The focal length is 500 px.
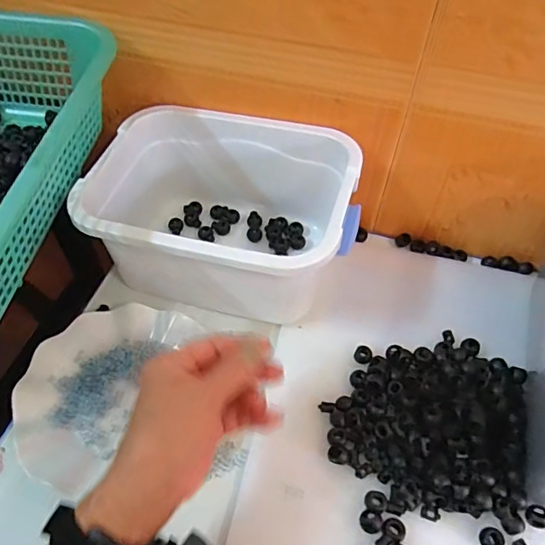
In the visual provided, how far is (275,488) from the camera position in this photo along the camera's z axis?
41.0cm

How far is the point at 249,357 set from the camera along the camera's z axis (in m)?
0.352

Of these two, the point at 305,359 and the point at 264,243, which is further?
the point at 264,243

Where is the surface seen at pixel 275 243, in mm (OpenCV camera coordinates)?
(3, -32, 570)

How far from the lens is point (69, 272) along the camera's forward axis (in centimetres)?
70.3

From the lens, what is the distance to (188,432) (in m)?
0.299

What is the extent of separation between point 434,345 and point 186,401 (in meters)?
0.284

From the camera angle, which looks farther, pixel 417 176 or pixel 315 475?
pixel 417 176

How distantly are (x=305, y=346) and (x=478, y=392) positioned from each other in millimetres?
159

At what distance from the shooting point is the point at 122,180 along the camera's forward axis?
1.736 ft

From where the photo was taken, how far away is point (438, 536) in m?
0.389

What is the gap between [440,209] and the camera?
56.4cm

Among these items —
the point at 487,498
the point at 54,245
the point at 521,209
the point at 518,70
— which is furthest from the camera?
the point at 54,245

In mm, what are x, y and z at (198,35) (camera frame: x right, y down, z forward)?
(-75, -239, 516)

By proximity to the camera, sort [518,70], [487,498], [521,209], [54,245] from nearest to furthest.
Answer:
1. [487,498]
2. [518,70]
3. [521,209]
4. [54,245]

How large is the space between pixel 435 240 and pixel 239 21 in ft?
1.048

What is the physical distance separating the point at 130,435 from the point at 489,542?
28.9cm

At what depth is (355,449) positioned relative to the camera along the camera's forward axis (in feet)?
1.395

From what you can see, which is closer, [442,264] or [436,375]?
[436,375]

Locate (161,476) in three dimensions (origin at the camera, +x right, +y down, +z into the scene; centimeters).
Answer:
(-6.6, 12.1, 29.1)

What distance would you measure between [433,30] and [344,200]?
15.3cm

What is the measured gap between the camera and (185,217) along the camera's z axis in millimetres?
602

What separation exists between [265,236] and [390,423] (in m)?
0.258
